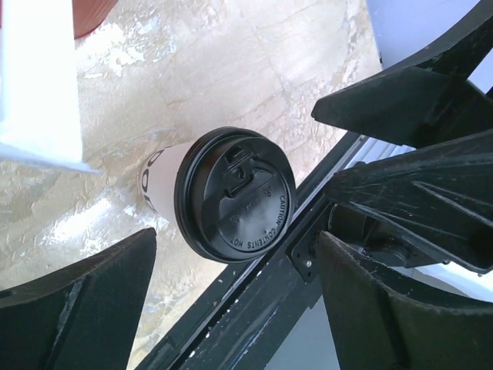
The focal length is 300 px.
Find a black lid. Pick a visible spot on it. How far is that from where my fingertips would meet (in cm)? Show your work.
Where the fingertips would meet: at (234, 237), depth ≈ 14.8 cm
Black lid: at (235, 185), depth ≈ 18.7 cm
Ahead = object depth - fingertip depth = 18.7 - 14.8 = 3.9 cm
Right of the fingertips ≈ -0.2 cm
Down from the fingertips ≈ -2.6 cm
Straight-line distance = sqrt(ahead^2 + right^2 + down^2) = sqrt(3.9^2 + (-0.2)^2 + (-2.6)^2) = 4.7 cm
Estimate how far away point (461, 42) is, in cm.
15.7
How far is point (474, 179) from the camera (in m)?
0.118
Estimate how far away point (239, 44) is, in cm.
31.3
